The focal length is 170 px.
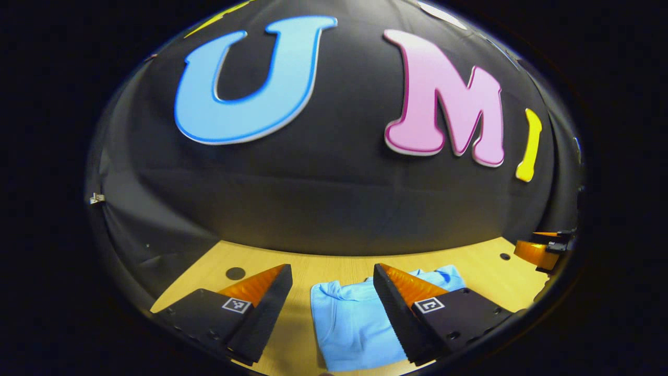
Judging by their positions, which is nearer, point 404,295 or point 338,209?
point 404,295

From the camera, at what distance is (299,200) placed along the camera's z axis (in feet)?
0.985

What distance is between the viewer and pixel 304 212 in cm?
31.8

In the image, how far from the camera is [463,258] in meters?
0.383

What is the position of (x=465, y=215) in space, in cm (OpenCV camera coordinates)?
(32.9, 6.9, 33.7)

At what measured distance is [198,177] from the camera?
26.0 cm

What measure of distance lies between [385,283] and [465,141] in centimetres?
31.4

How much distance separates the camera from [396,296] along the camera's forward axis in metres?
0.080

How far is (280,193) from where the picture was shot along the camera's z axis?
291 mm

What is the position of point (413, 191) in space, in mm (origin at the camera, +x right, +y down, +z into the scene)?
(142, 1, 294)

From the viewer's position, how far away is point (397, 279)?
4.07 inches

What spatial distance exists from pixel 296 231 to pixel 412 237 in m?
0.276

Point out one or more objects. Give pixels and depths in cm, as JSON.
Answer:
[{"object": "wooden table", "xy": [323, 266], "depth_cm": 38.6}, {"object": "light blue shirt", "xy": [352, 318], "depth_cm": 23.3}]

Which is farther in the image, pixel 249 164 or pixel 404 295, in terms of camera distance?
pixel 249 164

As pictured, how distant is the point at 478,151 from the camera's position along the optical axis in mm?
250

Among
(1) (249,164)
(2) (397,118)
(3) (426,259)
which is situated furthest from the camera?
(3) (426,259)

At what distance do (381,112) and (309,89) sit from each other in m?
0.112

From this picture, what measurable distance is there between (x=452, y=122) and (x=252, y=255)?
57.5 centimetres
